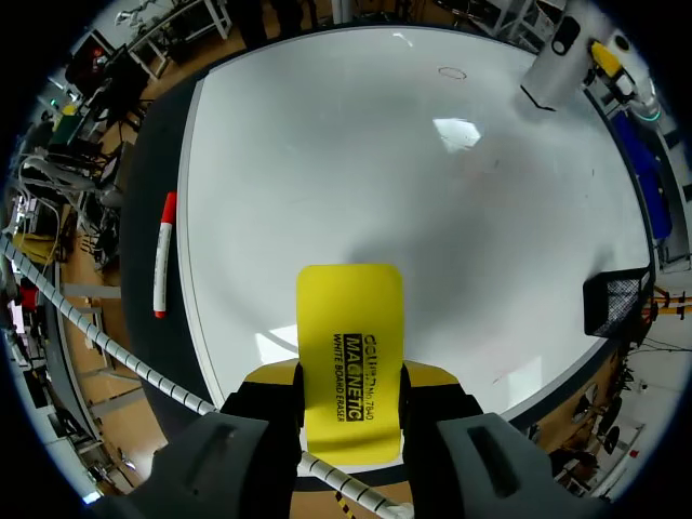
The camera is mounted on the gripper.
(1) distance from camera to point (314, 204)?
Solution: around 0.189 metres
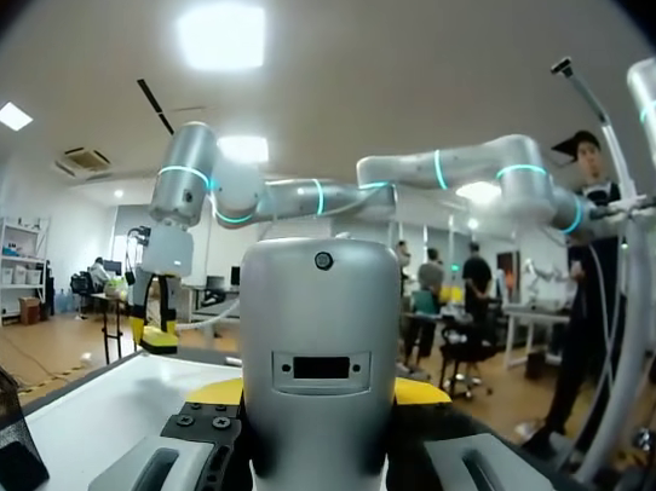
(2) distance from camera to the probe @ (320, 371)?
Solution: around 0.066 metres
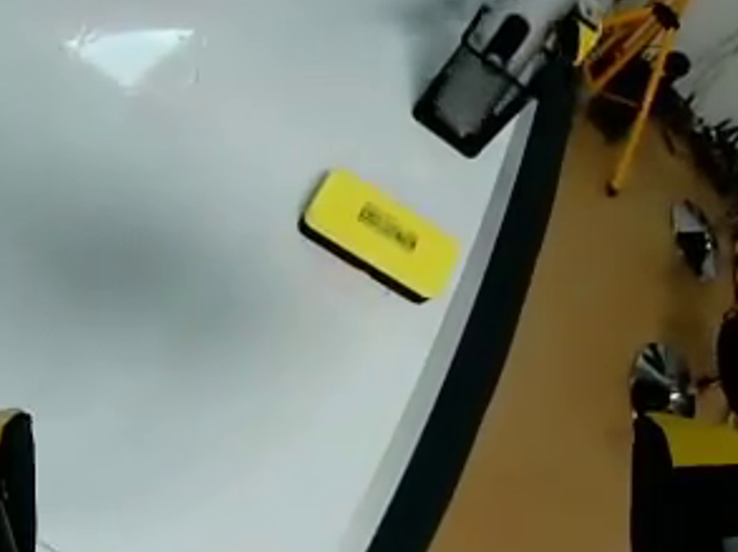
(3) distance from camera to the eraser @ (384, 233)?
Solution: around 0.368 metres
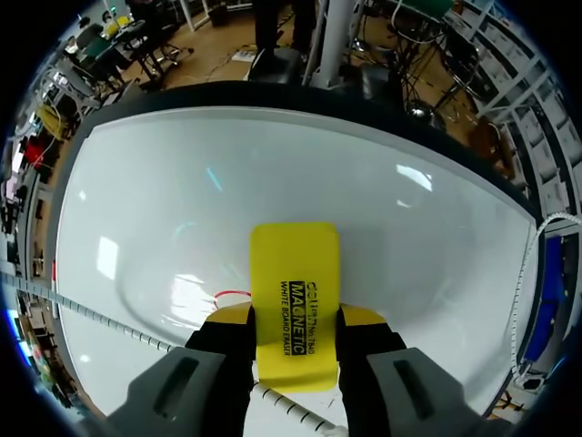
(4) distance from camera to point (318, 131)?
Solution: around 0.143 metres
